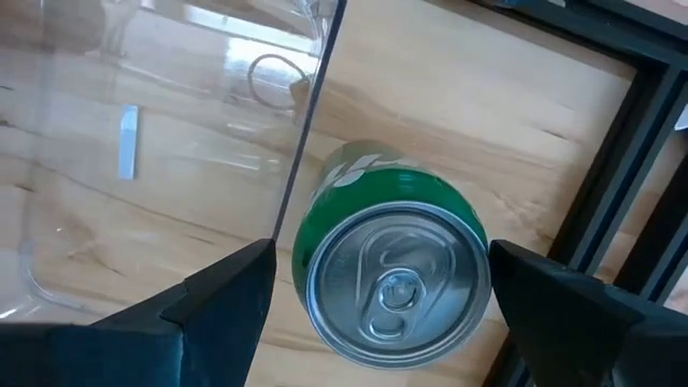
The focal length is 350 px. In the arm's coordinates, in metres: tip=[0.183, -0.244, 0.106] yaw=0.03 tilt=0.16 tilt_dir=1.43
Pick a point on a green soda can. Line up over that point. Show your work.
Green soda can: pixel (392, 268)
Spot straight below the gripper: (383, 255)
Offset right in the image ≈ 0.002 m
Offset up in the image ≈ -0.002 m
Image right, in the arm's axes = (cos(yaw), sin(yaw)) = (cos(0.03), sin(0.03)) = (1.000, 0.030)
Image up, in the arm's axes = (-sin(yaw), cos(yaw)) = (-0.030, 1.000)
Move = offset right * image right + offset up * image up = 0.002 * (1.000, 0.030) + (-0.002) * (-0.030, 1.000) = (0.002, -0.002) m
New position = tip + move = (0.183, -0.244) + (0.002, -0.002) = (0.185, -0.246) m
Length of the move = sqrt(0.002^2 + (-0.002)^2) = 0.003 m
Lined up already (within 0.02 m)? 0.003 < 0.02, so yes
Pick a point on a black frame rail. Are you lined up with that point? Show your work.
Black frame rail: pixel (613, 184)
Spot straight below the gripper: (383, 255)
Offset right in the image ≈ 0.150 m
Offset up in the image ≈ 0.005 m
Image right, in the arm's axes = (cos(yaw), sin(yaw)) = (cos(0.03), sin(0.03)) = (1.000, 0.030)
Image up, in the arm's axes = (-sin(yaw), cos(yaw)) = (-0.030, 1.000)
Move = offset right * image right + offset up * image up = 0.150 * (1.000, 0.030) + 0.005 * (-0.030, 1.000) = (0.150, 0.009) m
New position = tip + move = (0.183, -0.244) + (0.150, 0.009) = (0.333, -0.235) m
Length of the move = sqrt(0.150^2 + 0.009^2) = 0.150 m
Lined up (within 0.02 m)? 0.150 >= 0.02, so no
